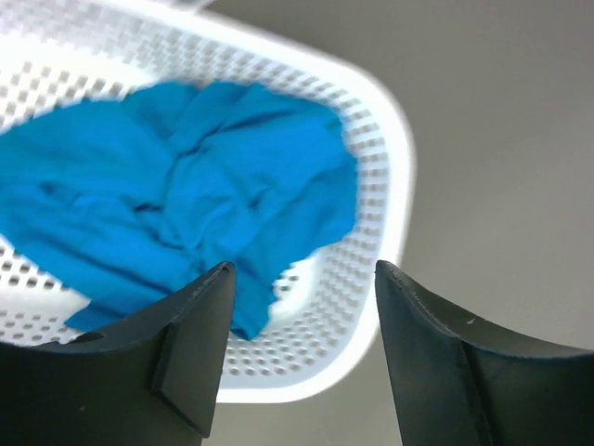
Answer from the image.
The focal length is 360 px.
TCP approach distance the blue cloth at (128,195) (cm) = 10.6
lateral move to align with the blue cloth (cm; count right as positive) = -13.1
